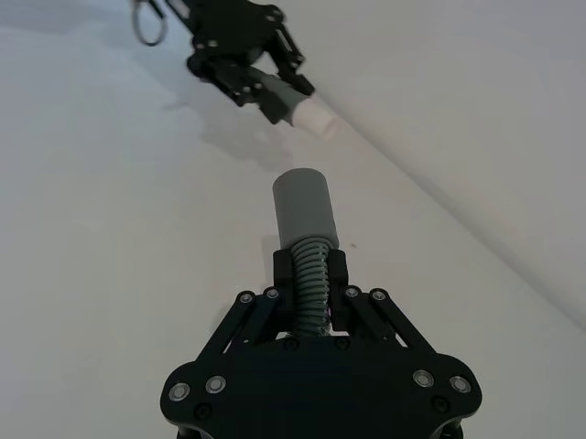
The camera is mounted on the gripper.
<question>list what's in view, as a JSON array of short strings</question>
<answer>["black gripper with ribbed grey fingertip", "blurry black mechanism with light tip", "pale flat surface", "pale wall-like area"]</answer>
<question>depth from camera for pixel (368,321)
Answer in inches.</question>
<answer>5.4 inches, roughly.</answer>
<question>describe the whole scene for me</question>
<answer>A black gripper with a ribbed grey fingertip comes in from the bottom of the frame, over a plain pale surface. A second, blurry black mechanism with a light-coloured tip is at the top, and a pale wall-like area runs along the right. No loose object is being held or lying nearby that I can see.</answer>
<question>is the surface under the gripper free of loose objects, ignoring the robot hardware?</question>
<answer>Yes, it looks bare apart from a small dark speck.</answer>
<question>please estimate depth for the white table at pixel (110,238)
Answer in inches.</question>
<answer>The camera is 9.9 inches from the white table at pixel (110,238).</answer>
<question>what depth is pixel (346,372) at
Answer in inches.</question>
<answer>Maybe 4.2 inches.</answer>
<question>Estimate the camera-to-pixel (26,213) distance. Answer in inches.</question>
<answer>Roughly 9.8 inches.</answer>
